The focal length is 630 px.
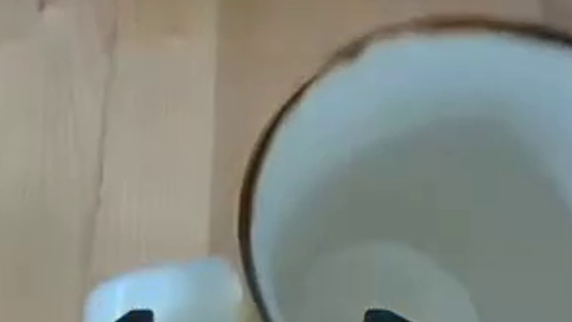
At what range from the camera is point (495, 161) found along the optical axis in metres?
0.17

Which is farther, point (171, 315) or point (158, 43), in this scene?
point (158, 43)

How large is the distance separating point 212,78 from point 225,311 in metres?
0.16

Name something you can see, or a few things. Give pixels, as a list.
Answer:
- cream mug (503, 237)

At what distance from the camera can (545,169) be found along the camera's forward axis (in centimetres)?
16.7

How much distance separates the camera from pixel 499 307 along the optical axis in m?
0.23

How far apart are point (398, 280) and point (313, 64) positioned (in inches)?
3.97

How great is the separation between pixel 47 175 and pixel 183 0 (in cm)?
10.4

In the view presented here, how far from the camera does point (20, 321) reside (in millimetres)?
220

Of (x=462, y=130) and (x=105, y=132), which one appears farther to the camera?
(x=105, y=132)

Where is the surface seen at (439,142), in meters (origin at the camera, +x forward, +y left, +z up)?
(0.170, -0.038, 0.004)

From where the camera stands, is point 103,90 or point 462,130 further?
point 103,90

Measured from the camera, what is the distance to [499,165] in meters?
0.17

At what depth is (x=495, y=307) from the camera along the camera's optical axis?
23.0cm

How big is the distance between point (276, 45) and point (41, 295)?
146mm

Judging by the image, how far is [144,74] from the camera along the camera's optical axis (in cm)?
27.4

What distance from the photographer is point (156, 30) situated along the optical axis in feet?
0.94

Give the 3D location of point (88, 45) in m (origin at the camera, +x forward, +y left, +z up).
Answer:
(0.280, 0.090, 0.052)
